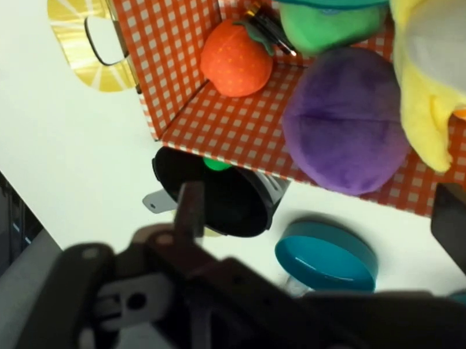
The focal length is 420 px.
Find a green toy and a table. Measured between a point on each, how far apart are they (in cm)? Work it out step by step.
Green toy: pixel (333, 29), depth ≈ 23.2 cm
Table: pixel (93, 124), depth ≈ 55.1 cm
Gap across the image ≈ 24.0 cm
Depth gap = 55.1 - 23.2 = 31.9 cm
Distance = √(gap across the image² + depth gap²) = √(24.0² + 31.9²) = 39.9 cm
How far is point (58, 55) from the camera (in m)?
0.486
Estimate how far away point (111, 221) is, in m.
0.742
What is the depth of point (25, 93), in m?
0.580
